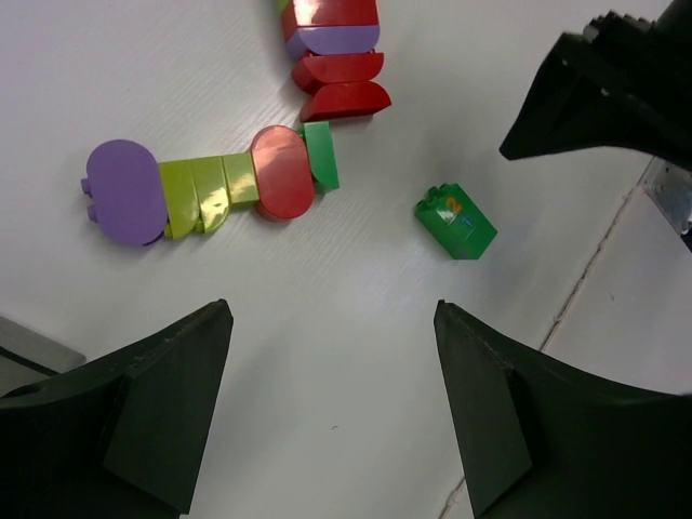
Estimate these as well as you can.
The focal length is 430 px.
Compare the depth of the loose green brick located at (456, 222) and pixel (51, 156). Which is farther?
Checking the loose green brick located at (456, 222) against pixel (51, 156), the farther from the camera turns out to be the loose green brick located at (456, 222).
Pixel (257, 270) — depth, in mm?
The range from the camera to pixel (257, 270) is 309 mm.
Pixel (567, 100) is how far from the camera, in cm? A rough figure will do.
In camera coordinates, pixel (567, 100) has a depth of 25 cm.
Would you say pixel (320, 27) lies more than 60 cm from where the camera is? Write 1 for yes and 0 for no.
0
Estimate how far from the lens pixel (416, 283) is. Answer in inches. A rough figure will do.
The distance between the lens and pixel (416, 283) is 14 in.
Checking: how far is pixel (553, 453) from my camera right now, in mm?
Along the camera's viewing axis, pixel (553, 453) is 65 mm out.
